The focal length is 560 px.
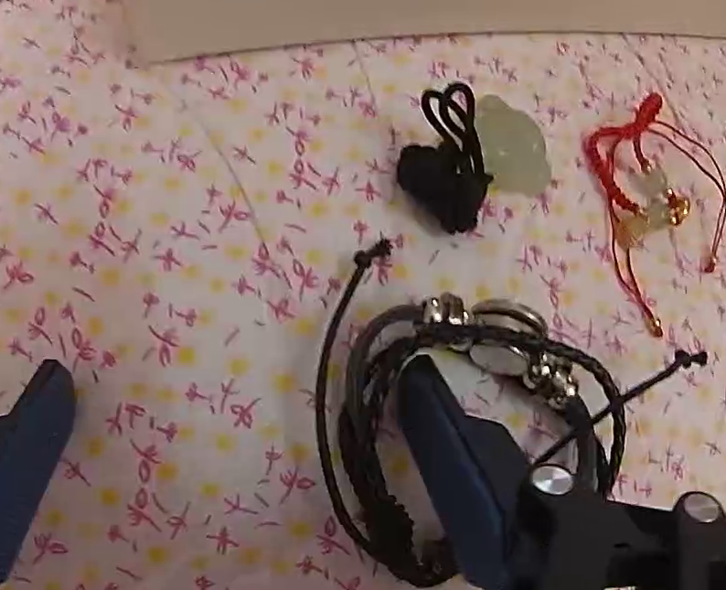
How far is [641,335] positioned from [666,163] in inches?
2.64

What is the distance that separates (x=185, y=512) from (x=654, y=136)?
0.614ft

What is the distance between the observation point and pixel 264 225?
0.451 ft

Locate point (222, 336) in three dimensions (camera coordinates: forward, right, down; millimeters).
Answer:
(126, -32, 10)

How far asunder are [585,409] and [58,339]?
0.413 ft

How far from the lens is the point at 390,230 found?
0.472ft

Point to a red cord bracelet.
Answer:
(645, 191)

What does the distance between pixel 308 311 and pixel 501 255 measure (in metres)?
0.05

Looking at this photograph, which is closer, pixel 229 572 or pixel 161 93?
pixel 229 572

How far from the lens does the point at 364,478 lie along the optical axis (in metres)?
0.12

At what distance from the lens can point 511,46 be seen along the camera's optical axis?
0.590 feet

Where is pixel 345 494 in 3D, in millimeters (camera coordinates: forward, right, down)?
(119, -2, 44)

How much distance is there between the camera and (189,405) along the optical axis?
11.9 centimetres

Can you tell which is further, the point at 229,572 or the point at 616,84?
the point at 616,84

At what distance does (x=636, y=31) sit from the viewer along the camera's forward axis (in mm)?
198

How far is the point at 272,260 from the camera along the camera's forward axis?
0.442 feet

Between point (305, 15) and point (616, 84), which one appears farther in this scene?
point (616, 84)

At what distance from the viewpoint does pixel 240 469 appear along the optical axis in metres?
0.12
